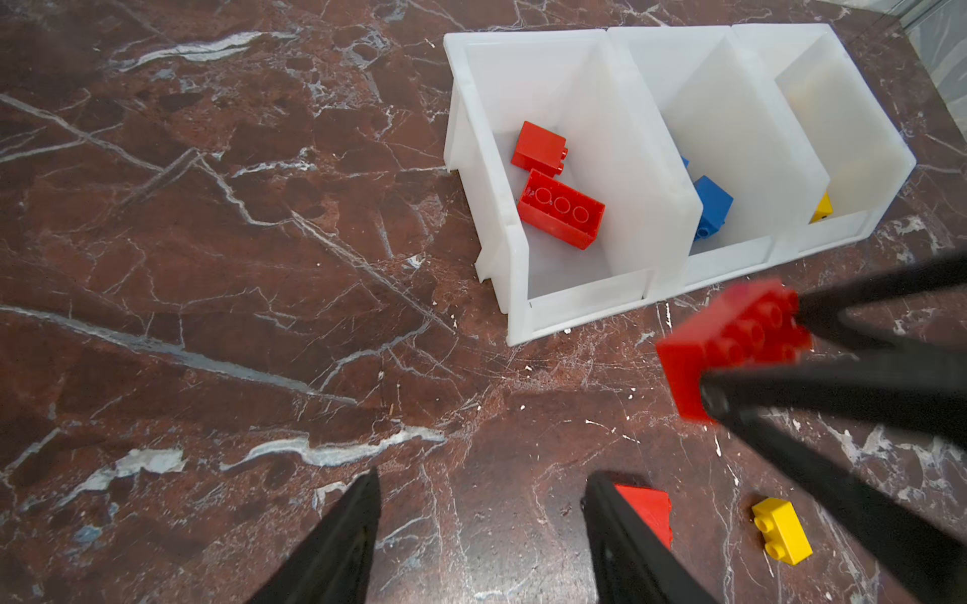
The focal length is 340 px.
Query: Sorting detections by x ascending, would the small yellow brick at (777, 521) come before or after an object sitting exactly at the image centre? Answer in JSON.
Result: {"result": "after"}
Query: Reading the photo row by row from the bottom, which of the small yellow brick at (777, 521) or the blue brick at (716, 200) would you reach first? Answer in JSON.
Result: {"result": "the small yellow brick"}
